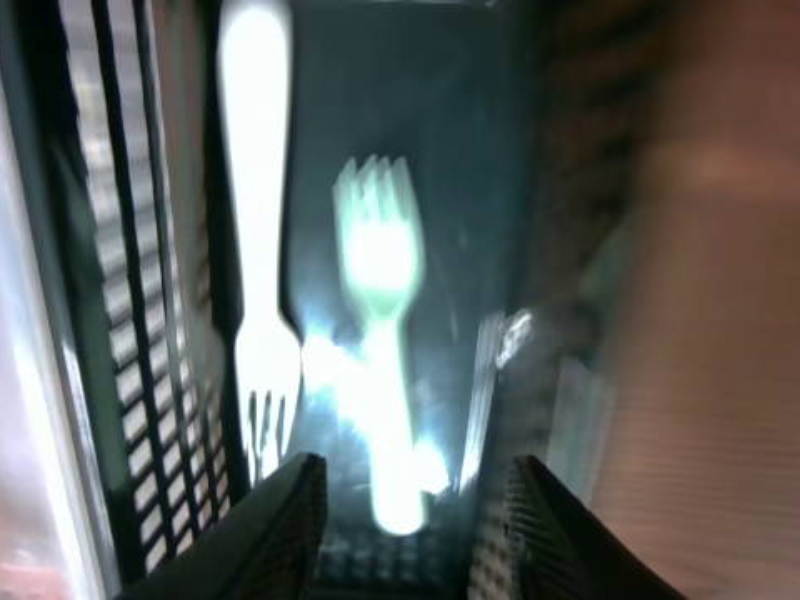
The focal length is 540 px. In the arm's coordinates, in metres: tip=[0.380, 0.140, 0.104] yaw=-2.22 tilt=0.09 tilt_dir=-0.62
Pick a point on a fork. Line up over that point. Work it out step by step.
Fork: pixel (379, 227)
Where the gripper would land: (415, 291)
Gap right in the image ≈ -0.013 m
Gap up in the image ≈ 0.024 m
Image right, in the arm's axes = (cos(yaw), sin(yaw)) = (cos(-2.22), sin(-2.22)) = (-0.605, -0.797)
Image up, in the arm's axes = (-sin(yaw), cos(yaw)) = (0.797, -0.605)
Move = gap right × image right + gap up × image up = -0.013 × (-0.605, -0.797) + 0.024 × (0.797, -0.605) = (0.027, -0.004) m
New position = tip + move = (0.380, 0.140) + (0.027, -0.004) = (0.407, 0.136) m
Distance to move = √(0.027² + (-0.004)²) = 0.027 m
Lined up before the move (within 0.02 m)? 0.027 ≥ 0.02, so no
